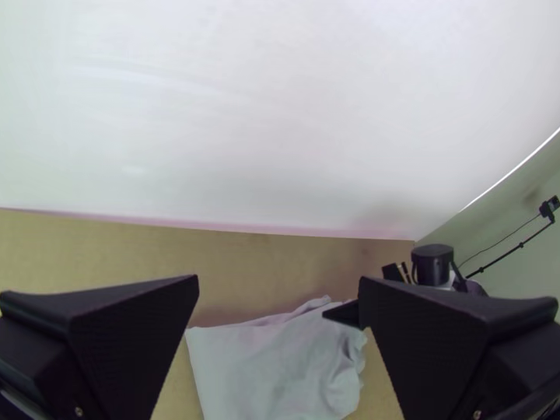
How far away does the light wooden desk at (78, 249) sit from the point where this was shot? 324 mm
